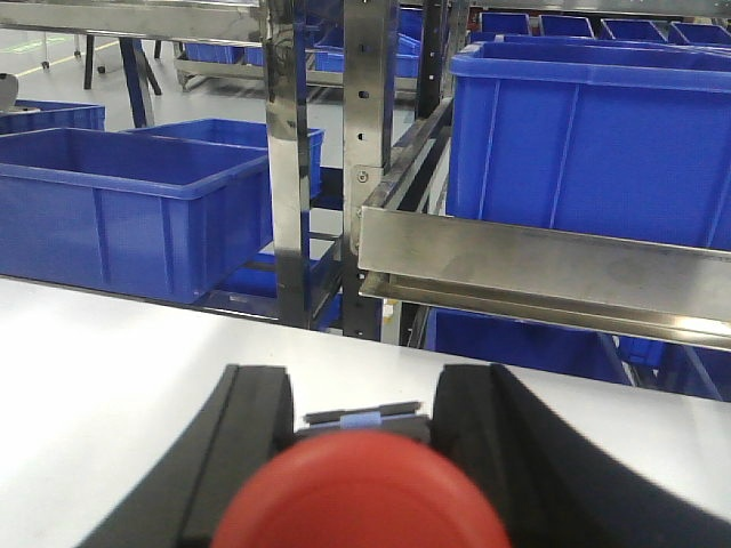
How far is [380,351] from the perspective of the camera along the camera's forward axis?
652 mm

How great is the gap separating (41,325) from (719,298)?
0.72 metres

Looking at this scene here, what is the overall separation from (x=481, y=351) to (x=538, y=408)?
1.12 meters

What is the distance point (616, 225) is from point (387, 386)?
11.00 inches

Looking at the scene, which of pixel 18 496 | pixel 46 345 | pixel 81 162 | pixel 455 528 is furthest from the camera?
pixel 81 162

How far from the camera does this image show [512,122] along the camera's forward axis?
20.41 inches

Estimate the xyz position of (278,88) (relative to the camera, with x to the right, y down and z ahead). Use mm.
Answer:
(-95, -186, 630)

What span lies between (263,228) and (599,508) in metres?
0.95

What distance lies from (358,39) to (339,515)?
60.1 centimetres

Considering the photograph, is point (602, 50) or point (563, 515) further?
point (602, 50)

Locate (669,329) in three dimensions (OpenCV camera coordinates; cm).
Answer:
(30.0, 7.2, 55.7)

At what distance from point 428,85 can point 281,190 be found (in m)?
0.67

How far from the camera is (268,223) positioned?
39.99 inches

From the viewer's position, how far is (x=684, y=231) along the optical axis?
523 millimetres

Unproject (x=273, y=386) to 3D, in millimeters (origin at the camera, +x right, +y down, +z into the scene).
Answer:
(-18, 26, 113)

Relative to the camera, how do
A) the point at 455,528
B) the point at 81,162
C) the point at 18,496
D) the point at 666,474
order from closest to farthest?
1. the point at 455,528
2. the point at 18,496
3. the point at 666,474
4. the point at 81,162

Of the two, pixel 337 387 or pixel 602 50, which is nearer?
pixel 337 387

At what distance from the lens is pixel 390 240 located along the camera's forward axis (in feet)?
1.90

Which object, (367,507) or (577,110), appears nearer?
(367,507)

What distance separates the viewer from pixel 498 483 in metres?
0.09

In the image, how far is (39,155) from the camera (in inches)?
42.06

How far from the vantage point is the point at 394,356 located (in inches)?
25.35

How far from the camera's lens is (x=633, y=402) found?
0.60 meters
